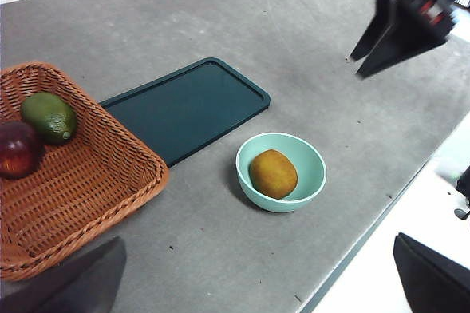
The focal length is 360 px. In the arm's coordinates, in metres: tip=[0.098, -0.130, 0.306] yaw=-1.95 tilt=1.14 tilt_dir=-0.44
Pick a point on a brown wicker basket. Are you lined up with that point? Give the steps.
Brown wicker basket: pixel (79, 188)
Going straight down, the gripper lands: below the image
Gap right in the image ≈ -0.192 m
Gap up in the image ≈ 0.226 m
Image right, in the arm's axes = (cos(yaw), sin(yaw)) = (cos(-1.95), sin(-1.95)) = (-0.370, -0.929)
Image up, in the arm's axes = (-sin(yaw), cos(yaw)) = (0.929, -0.370)
Move = gap right × image right + gap up × image up = -0.192 × (-0.370, -0.929) + 0.226 × (0.929, -0.370) = (0.281, 0.095) m
Target = tip + move = (0.098, -0.130) + (0.281, 0.095) = (0.379, -0.035) m
Length of the move = √(0.281² + 0.095²) = 0.297 m
Lined up (within 0.02 m)? 0.297 ≥ 0.02, so no
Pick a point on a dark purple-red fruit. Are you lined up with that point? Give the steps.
Dark purple-red fruit: pixel (17, 148)
Going straight down, the gripper lands: below the image
Gap right in the image ≈ -0.252 m
Gap up in the image ≈ 0.235 m
Image right, in the arm's axes = (cos(yaw), sin(yaw)) = (cos(-1.95), sin(-1.95)) = (-0.370, -0.929)
Image up, in the arm's axes = (-sin(yaw), cos(yaw)) = (0.929, -0.370)
Move = gap right × image right + gap up × image up = -0.252 × (-0.370, -0.929) + 0.235 × (0.929, -0.370) = (0.312, 0.147) m
Target = tip + move = (0.098, -0.130) + (0.312, 0.147) = (0.410, 0.017) m
Length of the move = √(0.312² + 0.147²) = 0.345 m
Lined up (within 0.02 m)? 0.345 ≥ 0.02, so no
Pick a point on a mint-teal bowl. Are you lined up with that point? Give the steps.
Mint-teal bowl: pixel (313, 175)
Going straight down, the gripper lands: below the image
Gap right in the image ≈ 0.105 m
Gap up in the image ≈ 0.268 m
Image right, in the arm's axes = (cos(yaw), sin(yaw)) = (cos(-1.95), sin(-1.95)) = (-0.370, -0.929)
Image up, in the arm's axes = (-sin(yaw), cos(yaw)) = (0.929, -0.370)
Move = gap right × image right + gap up × image up = 0.105 × (-0.370, -0.929) + 0.268 × (0.929, -0.370) = (0.210, -0.197) m
Target = tip + move = (0.098, -0.130) + (0.210, -0.197) = (0.308, -0.327) m
Length of the move = √(0.210² + (-0.197)²) = 0.288 m
Lined up (within 0.02 m)? 0.288 ≥ 0.02, so no
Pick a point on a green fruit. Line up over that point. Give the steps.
Green fruit: pixel (49, 116)
Going straight down, the gripper lands: below the image
Gap right in the image ≈ -0.238 m
Gap up in the image ≈ 0.293 m
Image right, in the arm's axes = (cos(yaw), sin(yaw)) = (cos(-1.95), sin(-1.95)) = (-0.370, -0.929)
Image up, in the arm's axes = (-sin(yaw), cos(yaw)) = (0.929, -0.370)
Move = gap right × image right + gap up × image up = -0.238 × (-0.370, -0.929) + 0.293 × (0.929, -0.370) = (0.360, 0.113) m
Target = tip + move = (0.098, -0.130) + (0.360, 0.113) = (0.458, -0.017) m
Length of the move = √(0.360² + 0.113²) = 0.377 m
Lined up to begin with (within 0.02 m)? 0.377 ≥ 0.02, so no
